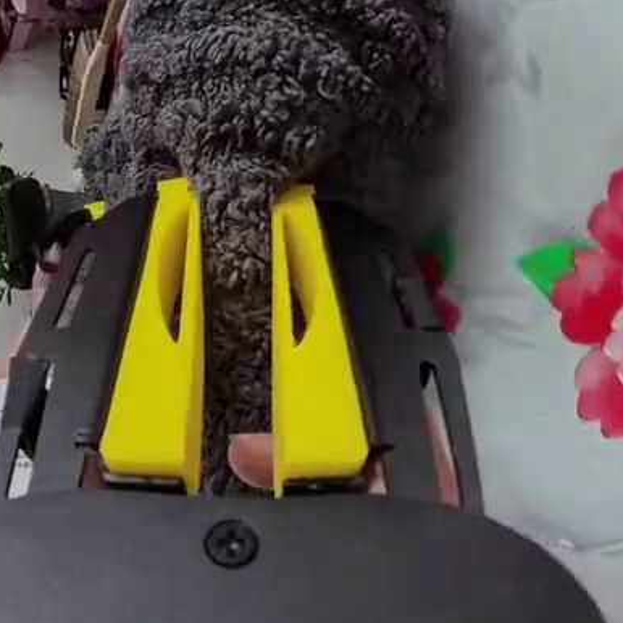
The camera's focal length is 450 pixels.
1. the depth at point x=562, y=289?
Its depth is about 20 cm.
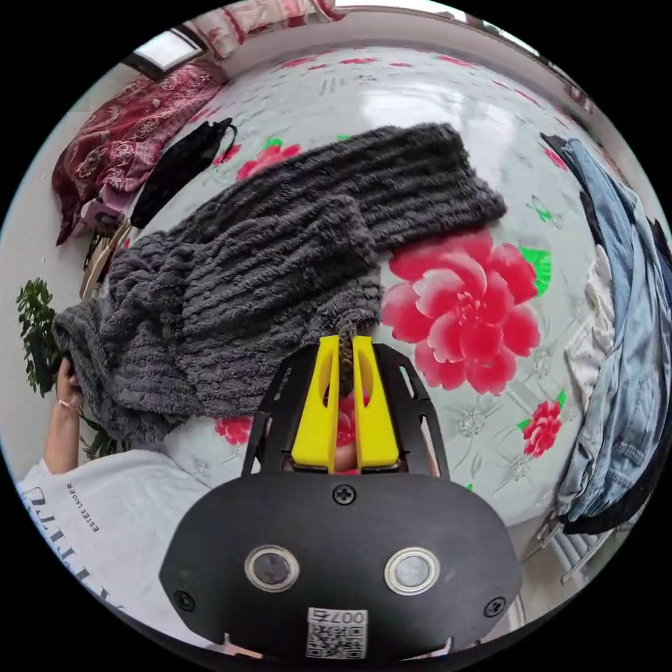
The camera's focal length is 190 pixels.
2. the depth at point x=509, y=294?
Its depth is about 17 cm.
